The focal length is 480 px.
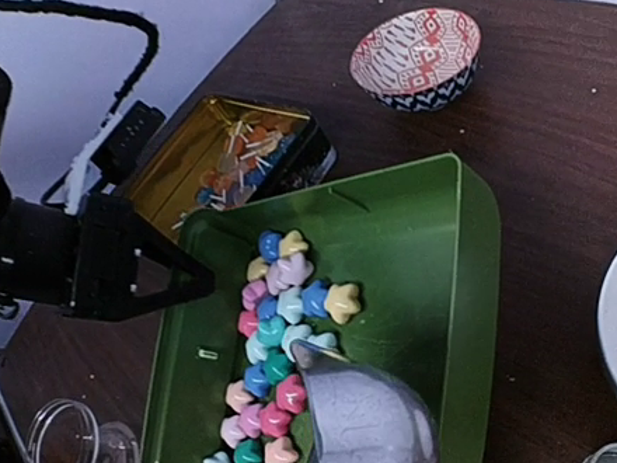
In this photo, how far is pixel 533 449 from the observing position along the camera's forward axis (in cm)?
23.2

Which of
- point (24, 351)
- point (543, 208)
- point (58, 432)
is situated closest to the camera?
point (543, 208)

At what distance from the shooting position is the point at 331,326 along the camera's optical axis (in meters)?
0.277

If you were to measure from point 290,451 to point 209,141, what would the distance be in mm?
361

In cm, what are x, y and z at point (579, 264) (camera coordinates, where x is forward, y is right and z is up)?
(27.7, 17.7, -2.1)

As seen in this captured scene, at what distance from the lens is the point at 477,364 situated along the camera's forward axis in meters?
0.183

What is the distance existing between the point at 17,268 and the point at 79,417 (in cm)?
25.7

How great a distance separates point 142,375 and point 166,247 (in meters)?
0.173

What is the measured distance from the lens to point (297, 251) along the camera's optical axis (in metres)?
0.303

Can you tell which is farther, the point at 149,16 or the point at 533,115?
the point at 149,16

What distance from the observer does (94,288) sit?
0.746 ft

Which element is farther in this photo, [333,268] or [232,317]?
[232,317]

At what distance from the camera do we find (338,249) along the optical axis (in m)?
0.293

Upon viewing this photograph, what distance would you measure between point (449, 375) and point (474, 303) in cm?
3.4

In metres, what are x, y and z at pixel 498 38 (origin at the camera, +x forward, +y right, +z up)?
(0.422, 0.188, 0.193)

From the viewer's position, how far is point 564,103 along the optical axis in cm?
34.7

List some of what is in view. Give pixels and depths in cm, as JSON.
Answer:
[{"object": "star candies", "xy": [267, 379], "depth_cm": 28.9}, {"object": "scoop", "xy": [369, 432], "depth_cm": 11.7}, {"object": "green tray", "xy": [422, 225], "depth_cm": 24.5}]

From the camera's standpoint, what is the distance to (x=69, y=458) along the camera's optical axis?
38.4 cm
